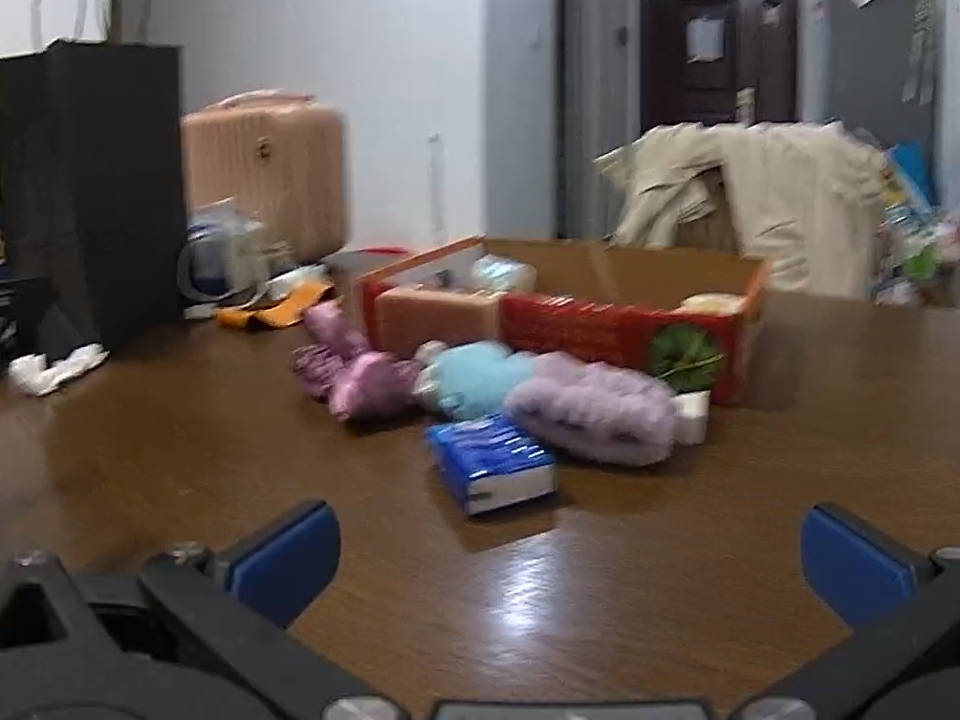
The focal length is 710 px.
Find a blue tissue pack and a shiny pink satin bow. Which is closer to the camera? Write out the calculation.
Blue tissue pack: pixel (490, 464), depth ~ 37.9 cm
Shiny pink satin bow: pixel (352, 373), depth ~ 47.3 cm
Depths: 37.9 < 47.3
Closer: blue tissue pack
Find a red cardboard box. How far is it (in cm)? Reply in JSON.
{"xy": [572, 320], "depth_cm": 53.0}
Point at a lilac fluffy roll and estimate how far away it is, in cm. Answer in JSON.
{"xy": [591, 406], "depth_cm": 41.9}
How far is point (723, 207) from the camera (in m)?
1.359
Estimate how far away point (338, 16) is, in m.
3.101
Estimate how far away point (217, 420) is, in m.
0.480
